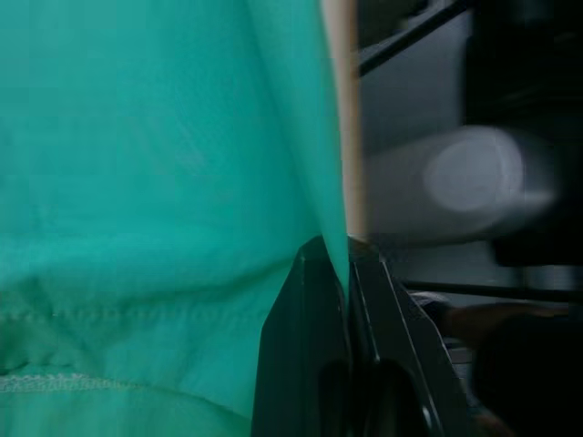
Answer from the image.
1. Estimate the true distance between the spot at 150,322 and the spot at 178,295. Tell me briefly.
Looks like 0.4 inches.
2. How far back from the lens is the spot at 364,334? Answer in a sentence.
The depth is 2.4 inches.
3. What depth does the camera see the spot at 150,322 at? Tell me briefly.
Approximately 3.8 inches.
